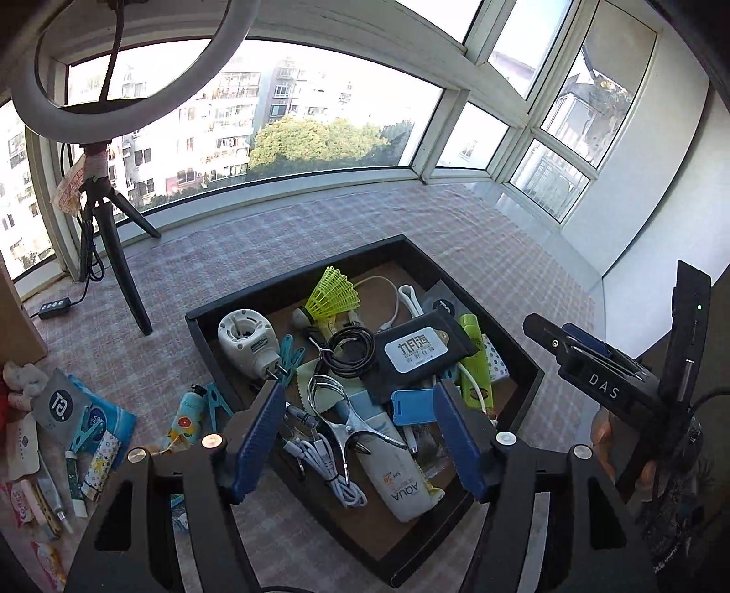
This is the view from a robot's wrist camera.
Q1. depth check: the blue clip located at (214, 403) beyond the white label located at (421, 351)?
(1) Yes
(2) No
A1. (2) No

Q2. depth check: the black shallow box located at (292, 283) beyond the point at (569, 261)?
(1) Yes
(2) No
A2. (2) No

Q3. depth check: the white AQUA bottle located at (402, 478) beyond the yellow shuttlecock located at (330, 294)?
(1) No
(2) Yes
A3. (1) No

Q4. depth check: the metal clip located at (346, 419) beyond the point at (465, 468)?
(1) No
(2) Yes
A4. (2) Yes

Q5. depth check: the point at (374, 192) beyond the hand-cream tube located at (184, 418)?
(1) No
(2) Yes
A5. (2) Yes

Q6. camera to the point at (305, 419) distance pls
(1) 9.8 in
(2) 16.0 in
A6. (1) 9.8 in

